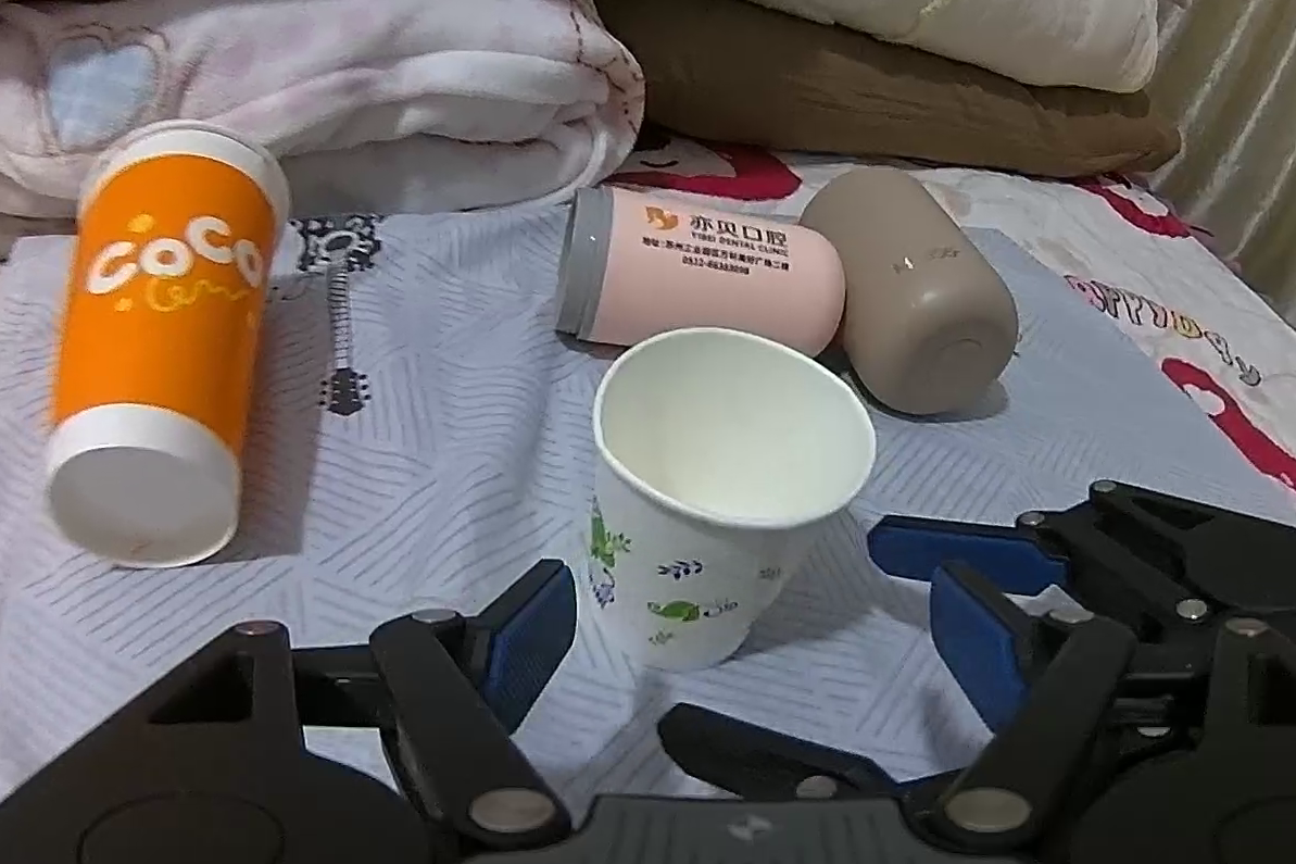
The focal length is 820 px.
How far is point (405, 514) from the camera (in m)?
0.233
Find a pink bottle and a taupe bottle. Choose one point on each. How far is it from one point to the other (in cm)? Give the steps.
Pink bottle: pixel (703, 271), depth ≈ 30.0 cm
Taupe bottle: pixel (920, 303), depth ≈ 31.1 cm
Offset across the image ≈ 8.5 cm
Depth offset = 31.1 − 30.0 = 1.1 cm
Straight-line distance = √(offset across the image² + depth offset²) = √(8.5² + 1.1²) = 8.6 cm
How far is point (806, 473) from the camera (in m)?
0.214
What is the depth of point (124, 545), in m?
0.175
